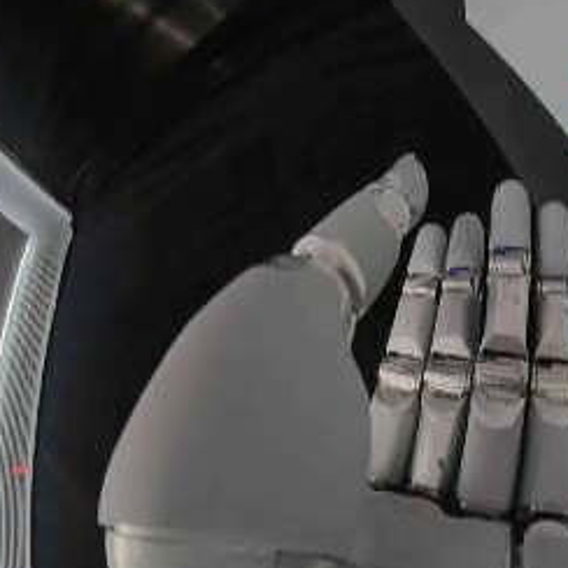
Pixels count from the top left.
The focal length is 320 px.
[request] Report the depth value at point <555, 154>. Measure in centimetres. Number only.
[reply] 22.6
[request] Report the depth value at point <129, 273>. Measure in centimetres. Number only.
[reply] 106.1
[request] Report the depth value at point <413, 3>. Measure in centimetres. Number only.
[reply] 46.0
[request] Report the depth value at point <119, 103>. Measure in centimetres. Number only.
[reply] 119.8
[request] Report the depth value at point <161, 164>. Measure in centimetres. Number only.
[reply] 122.8
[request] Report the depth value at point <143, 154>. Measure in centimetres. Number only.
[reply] 136.6
